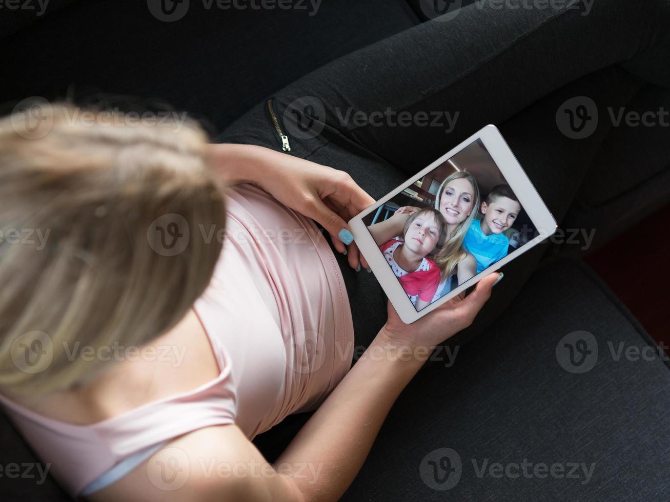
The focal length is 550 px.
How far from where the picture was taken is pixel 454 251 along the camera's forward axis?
0.85 m

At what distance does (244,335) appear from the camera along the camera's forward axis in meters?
0.73

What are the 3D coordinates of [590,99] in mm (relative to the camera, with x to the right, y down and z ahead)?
(480, -284, 1029)

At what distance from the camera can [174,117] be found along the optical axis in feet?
3.31

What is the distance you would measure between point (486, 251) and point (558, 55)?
1.29 ft

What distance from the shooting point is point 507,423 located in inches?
38.0

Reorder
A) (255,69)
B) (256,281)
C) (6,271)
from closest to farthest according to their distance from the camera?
(6,271)
(256,281)
(255,69)

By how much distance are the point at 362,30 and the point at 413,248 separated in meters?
0.60

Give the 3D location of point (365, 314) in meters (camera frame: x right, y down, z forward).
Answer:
(0.05, 0.11, 0.92)

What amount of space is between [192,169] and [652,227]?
1.38 metres

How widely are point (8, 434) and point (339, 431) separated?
43 centimetres

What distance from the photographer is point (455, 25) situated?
3.19 feet

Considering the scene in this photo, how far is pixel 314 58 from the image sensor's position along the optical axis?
1193 mm

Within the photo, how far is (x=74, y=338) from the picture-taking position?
19.3 inches

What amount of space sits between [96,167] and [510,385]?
31.6 inches

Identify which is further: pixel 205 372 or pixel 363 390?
pixel 363 390

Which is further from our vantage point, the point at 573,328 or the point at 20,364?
the point at 573,328

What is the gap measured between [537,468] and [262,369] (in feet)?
1.73

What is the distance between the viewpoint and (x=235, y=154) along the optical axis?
892mm

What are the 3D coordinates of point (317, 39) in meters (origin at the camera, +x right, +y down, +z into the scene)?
(-0.04, -0.46, 1.20)

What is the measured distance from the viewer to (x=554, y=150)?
3.29 feet

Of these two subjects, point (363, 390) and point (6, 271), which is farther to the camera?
point (363, 390)

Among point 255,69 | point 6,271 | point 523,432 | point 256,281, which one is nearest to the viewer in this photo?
point 6,271
